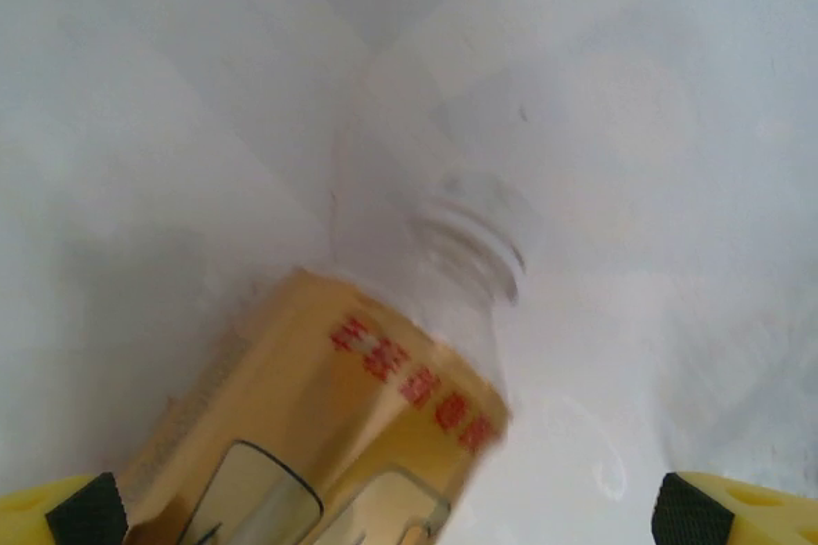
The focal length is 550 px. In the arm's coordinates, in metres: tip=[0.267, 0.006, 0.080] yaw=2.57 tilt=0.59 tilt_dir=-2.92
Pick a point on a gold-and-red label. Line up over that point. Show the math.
Gold-and-red label: at (335, 465)
Spot straight below the gripper: (286, 416)
Gap right in the image: about -0.006 m (measured in the arm's xy plane; from this camera angle, the point appears right of the landing spot)
Gap up in the image: about 0.006 m (measured in the arm's xy plane; from this camera angle, the point appears below the landing spot)
Image right, in the arm's axes = (cos(yaw), sin(yaw)) = (cos(2.57), sin(2.57)) = (-0.841, 0.541)
Image up, in the arm's axes = (-sin(yaw), cos(yaw)) = (-0.541, -0.841)
Move = gap right * image right + gap up * image up = -0.006 * (-0.841, 0.541) + 0.006 * (-0.541, -0.841) = (0.002, -0.008) m
Goal = tip + move = (0.267, 0.006) + (0.002, -0.008) = (0.269, -0.002) m
Distance to move = sqrt(0.002^2 + (-0.008)^2) = 0.008 m
Lined up before the move (within 0.02 m)? 0.008 < 0.02, so yes
